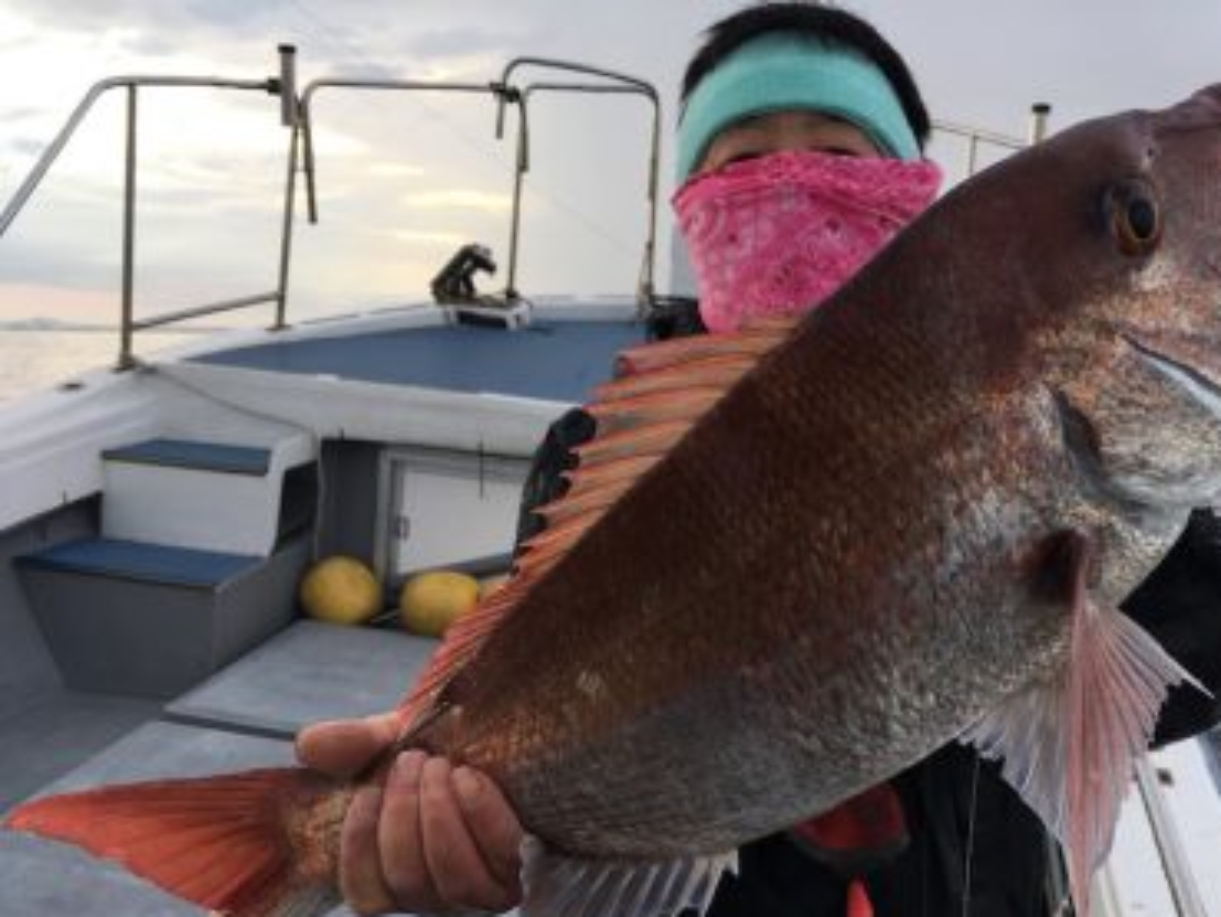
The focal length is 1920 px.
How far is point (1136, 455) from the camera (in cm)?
110.0
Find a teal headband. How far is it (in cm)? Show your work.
Position in the image: (792, 91)
Edges: (689, 97), (891, 91)
Span in pixels = √((891 − 689)² + (97 − 91)²) = 202 px
True span ≈ 14.5 cm
Distance = focal length × true span ÷ span in pixels = 1920 × 14.5 ÷ 202 = 137.8 cm
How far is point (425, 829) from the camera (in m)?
1.196
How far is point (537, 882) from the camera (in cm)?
119.1
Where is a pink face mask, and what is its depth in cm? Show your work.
Position in the image: (792, 226)
Edges: (693, 266), (938, 173)
Span in pixels = √((938 − 693)² + (266 − 173)²) = 262 px
True span ≈ 18.0 cm
Distance = focal length × true span ÷ span in pixels = 1920 × 18.0 ÷ 262 = 131.9 cm
